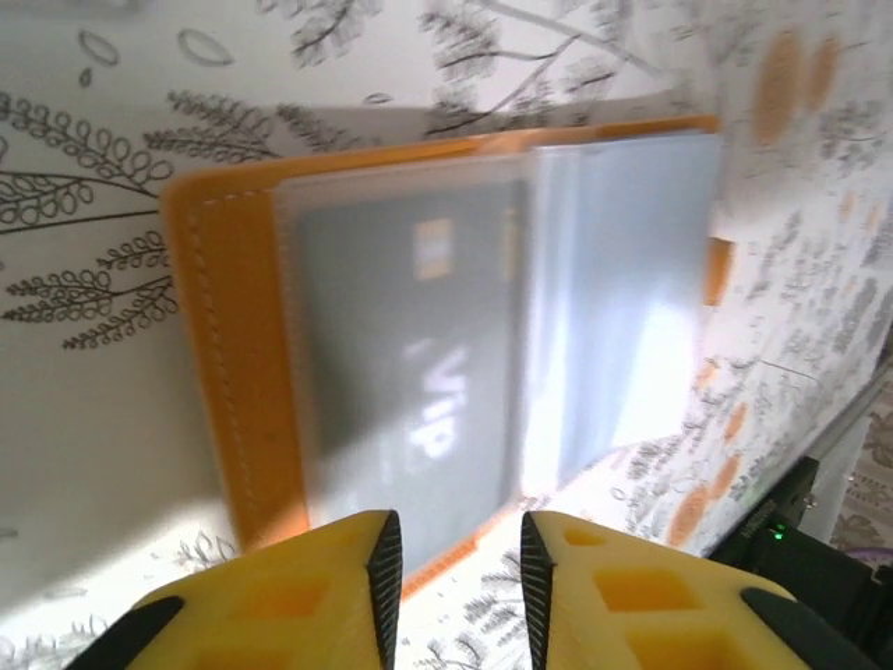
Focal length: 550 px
The alignment correction needed for the thin grey rectangular card seen at column 412, row 349 in the gripper's own frame is 1 cm left and 2 cm up.
Along the camera's viewing axis, the thin grey rectangular card seen at column 412, row 349 is 11 cm out.
